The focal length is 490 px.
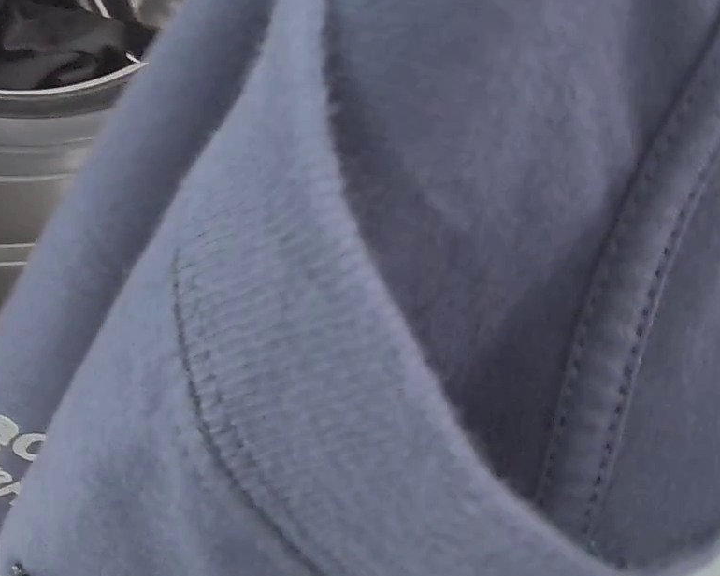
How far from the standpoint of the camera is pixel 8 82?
0.803 feet

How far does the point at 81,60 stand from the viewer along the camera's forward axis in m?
0.277

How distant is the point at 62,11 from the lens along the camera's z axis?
0.950 feet

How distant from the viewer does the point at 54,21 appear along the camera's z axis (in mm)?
283

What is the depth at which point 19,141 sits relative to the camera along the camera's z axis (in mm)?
216

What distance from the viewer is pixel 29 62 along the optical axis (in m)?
0.259
